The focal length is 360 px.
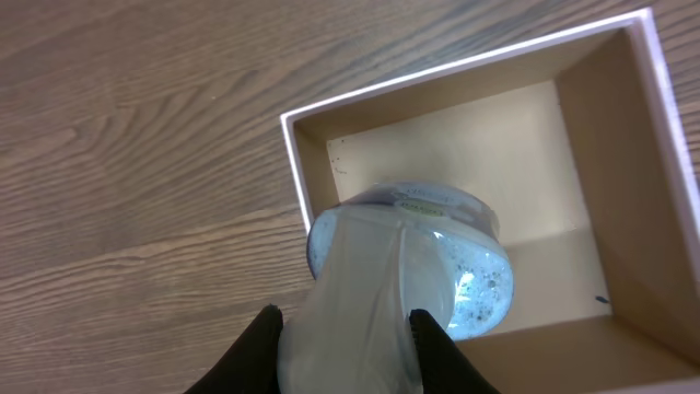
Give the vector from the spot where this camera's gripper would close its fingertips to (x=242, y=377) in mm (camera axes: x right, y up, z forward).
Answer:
(-18, 3, -35)

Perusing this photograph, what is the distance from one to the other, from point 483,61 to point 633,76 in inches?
2.95

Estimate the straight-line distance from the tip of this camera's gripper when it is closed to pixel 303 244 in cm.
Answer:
20.9

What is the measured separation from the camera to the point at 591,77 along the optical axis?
0.217 m

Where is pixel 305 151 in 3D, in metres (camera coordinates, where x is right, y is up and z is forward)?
(-0.027, 0.028, 0.212)

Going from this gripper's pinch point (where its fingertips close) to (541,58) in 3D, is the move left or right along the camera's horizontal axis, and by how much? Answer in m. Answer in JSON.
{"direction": "right", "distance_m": 0.108}

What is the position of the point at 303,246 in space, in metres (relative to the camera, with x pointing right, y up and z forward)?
(-0.040, -0.041, 0.300)

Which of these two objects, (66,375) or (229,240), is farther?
(66,375)

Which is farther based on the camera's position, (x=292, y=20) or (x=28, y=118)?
(x=28, y=118)

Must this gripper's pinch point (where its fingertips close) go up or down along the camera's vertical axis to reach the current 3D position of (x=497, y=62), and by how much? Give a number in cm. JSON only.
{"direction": "up", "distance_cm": 10.6}

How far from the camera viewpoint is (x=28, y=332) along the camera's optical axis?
1.120 feet

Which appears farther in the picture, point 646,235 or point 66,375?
point 66,375

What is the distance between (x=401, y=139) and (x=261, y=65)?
13.6 centimetres

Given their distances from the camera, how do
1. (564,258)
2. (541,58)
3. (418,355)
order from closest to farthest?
(418,355) < (541,58) < (564,258)

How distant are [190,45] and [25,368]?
1.144 ft

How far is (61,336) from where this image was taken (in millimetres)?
336

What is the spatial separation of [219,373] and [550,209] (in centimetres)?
27.4

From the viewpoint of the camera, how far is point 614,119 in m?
0.203

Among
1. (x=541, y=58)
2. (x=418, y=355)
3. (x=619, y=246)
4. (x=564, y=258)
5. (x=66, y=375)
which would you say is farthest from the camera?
(x=66, y=375)

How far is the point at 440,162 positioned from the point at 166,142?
0.239 meters

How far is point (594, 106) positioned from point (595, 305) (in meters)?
0.150

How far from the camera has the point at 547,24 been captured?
0.269 m

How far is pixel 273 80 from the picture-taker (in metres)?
0.302

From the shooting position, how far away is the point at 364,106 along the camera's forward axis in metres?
0.212

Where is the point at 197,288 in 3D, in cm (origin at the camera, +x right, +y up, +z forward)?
(-13.7, -8.0, 31.5)

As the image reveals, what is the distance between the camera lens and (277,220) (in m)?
0.303

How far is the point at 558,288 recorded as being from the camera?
270mm
